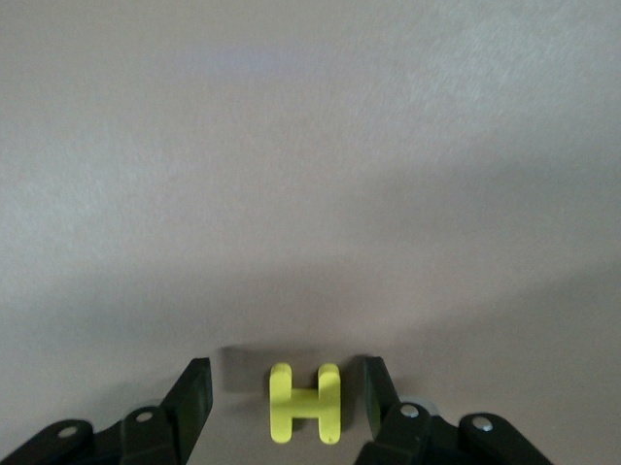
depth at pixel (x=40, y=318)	16.9 cm.
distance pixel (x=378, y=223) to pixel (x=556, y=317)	8.5 cm.
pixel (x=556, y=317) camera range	15.6 cm.
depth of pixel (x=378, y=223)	15.5 cm.
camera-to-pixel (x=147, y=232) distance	16.2 cm.
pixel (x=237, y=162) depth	15.6 cm.
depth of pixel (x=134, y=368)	16.9 cm.
